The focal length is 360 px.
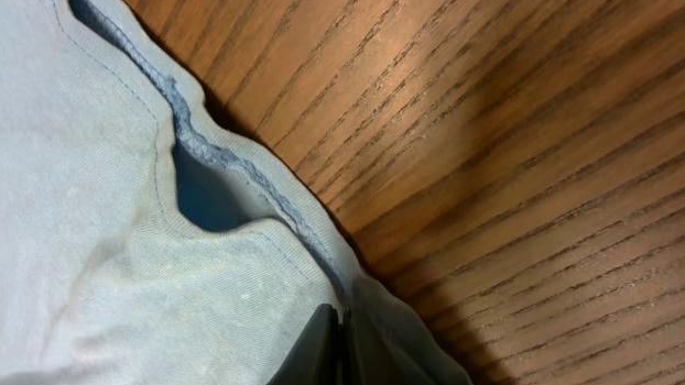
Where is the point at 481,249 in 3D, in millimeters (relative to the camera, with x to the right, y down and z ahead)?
(40, 16, 102)

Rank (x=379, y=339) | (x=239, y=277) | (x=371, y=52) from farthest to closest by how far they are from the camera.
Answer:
1. (x=239, y=277)
2. (x=371, y=52)
3. (x=379, y=339)

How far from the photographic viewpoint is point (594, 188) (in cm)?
8.9

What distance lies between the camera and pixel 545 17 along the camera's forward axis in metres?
0.08

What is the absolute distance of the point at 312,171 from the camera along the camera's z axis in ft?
0.36

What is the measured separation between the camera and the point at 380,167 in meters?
0.10

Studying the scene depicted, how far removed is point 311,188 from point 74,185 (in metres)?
0.10

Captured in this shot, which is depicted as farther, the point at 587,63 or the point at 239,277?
the point at 239,277

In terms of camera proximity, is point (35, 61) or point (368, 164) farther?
point (35, 61)

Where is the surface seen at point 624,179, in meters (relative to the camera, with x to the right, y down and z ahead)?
(0.069, -0.003, 0.086)

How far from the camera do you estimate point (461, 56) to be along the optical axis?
0.09 meters

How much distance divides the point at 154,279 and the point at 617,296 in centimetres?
15.5

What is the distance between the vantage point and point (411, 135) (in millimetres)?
99

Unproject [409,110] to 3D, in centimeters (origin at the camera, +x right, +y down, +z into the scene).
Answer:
(1.8, -2.2, 9.7)

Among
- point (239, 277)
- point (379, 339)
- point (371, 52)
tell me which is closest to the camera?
point (379, 339)

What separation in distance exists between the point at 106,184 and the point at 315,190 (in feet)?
0.28

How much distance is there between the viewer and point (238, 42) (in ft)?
0.35

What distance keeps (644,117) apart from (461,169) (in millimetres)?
41

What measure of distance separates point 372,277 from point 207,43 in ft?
0.29

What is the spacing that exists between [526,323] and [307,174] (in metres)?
0.08

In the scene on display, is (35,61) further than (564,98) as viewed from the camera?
Yes

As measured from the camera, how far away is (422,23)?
8.9cm

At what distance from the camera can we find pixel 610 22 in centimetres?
7.8
